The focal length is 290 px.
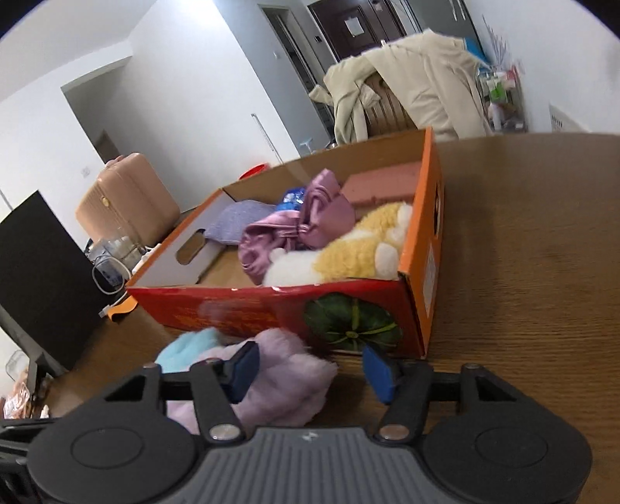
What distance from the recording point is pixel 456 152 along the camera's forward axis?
1.102 ft

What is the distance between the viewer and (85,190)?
6.712ft

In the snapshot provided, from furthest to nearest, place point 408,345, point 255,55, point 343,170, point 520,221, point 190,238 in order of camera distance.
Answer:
point 255,55
point 190,238
point 343,170
point 520,221
point 408,345

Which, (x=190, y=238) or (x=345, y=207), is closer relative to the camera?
(x=345, y=207)

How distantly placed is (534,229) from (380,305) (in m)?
0.171

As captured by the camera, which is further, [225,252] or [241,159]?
[241,159]

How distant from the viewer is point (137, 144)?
125.99 inches

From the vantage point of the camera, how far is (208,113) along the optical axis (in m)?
2.581

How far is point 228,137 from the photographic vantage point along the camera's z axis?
276.4cm

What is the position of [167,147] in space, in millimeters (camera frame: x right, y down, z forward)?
(-1876, -1725, 3103)

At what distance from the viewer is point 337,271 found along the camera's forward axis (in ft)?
0.544

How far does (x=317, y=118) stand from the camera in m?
3.062

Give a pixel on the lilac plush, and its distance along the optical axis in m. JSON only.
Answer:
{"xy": [286, 380], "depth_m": 0.132}

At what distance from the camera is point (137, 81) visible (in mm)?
2416

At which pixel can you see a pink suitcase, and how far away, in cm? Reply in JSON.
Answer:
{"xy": [128, 197], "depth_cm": 54.9}

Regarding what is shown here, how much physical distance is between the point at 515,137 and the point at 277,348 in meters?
0.435

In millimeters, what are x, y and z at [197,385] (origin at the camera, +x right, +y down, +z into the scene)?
(-34, 31, 77)

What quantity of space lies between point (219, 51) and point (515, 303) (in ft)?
9.995

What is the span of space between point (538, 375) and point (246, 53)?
2.965 meters
